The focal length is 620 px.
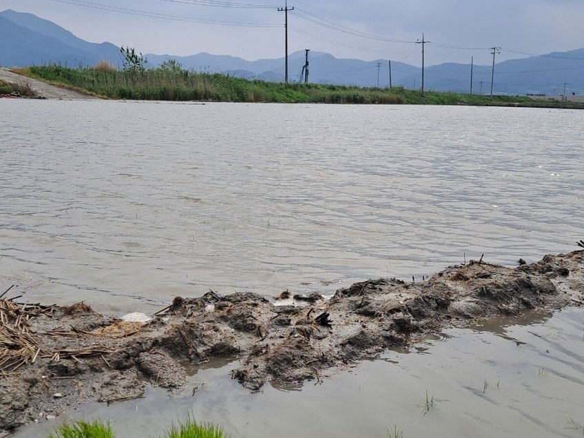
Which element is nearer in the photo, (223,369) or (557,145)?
(223,369)

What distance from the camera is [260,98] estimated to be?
6808cm

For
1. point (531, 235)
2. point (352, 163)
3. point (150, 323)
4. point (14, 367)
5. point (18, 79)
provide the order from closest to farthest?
point (14, 367), point (150, 323), point (531, 235), point (352, 163), point (18, 79)

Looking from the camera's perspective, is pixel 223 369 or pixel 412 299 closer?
pixel 223 369

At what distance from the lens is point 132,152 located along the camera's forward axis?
19168 millimetres

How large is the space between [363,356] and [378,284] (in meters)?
1.47

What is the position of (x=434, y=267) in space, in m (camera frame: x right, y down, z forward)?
(1.76, 0.60, 7.61)

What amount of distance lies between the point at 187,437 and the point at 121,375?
3.99 feet

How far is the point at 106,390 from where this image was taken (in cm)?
405

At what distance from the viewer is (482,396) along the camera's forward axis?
417 cm

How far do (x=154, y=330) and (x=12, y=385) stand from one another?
1.29 meters

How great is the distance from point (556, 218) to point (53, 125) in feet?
75.4

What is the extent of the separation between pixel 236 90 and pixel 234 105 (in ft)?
33.5

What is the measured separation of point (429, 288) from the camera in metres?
5.88

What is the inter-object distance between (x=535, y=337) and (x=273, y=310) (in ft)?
7.34

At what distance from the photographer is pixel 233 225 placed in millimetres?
9843

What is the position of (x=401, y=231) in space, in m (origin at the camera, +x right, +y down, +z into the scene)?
(1.72, 0.19, 9.72)

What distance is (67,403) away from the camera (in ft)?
12.8

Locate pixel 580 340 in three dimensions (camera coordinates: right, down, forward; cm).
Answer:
(239, 100, 512)

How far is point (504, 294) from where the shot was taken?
589 cm

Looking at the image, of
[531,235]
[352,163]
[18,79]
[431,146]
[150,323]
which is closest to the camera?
[150,323]

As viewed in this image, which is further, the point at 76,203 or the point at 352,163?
the point at 352,163

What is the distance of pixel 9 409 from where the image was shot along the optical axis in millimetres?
3720
